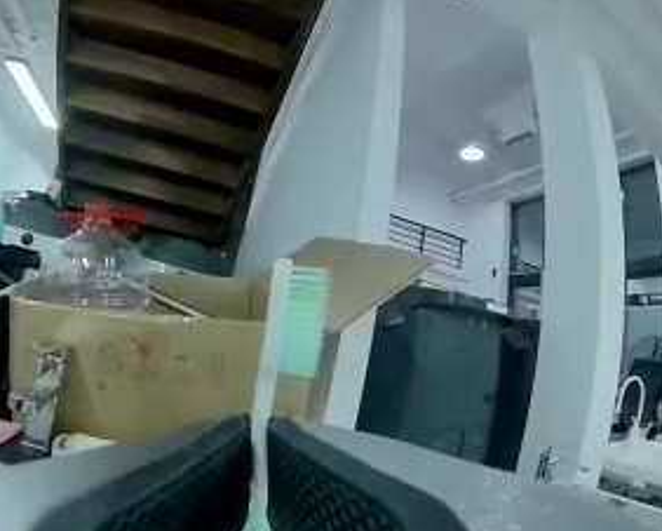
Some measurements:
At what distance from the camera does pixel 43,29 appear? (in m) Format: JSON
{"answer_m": 1.603}

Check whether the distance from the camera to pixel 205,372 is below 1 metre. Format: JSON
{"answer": true}

